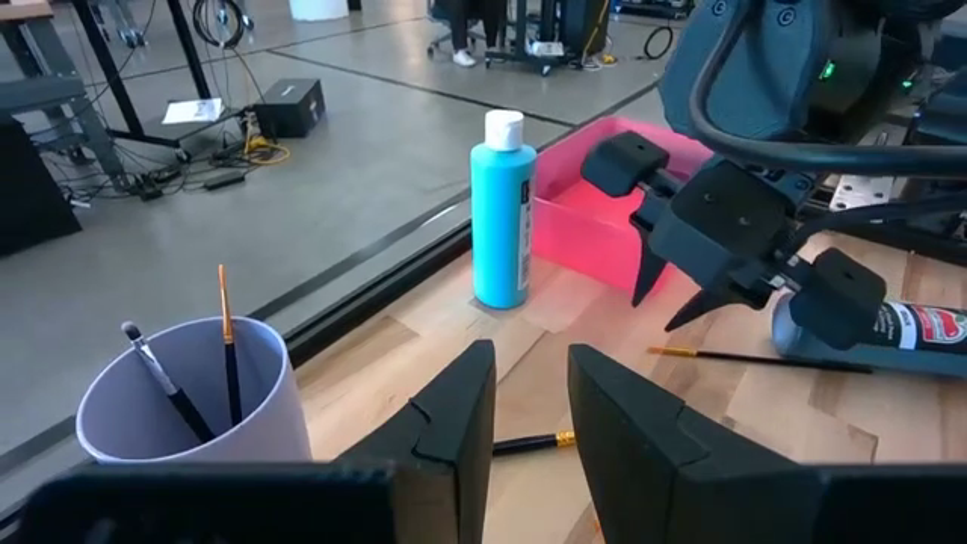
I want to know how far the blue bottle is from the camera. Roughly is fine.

35 cm

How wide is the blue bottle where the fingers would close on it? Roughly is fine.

5 cm

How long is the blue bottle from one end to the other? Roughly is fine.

16 cm

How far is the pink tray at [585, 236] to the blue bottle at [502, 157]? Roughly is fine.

13 cm

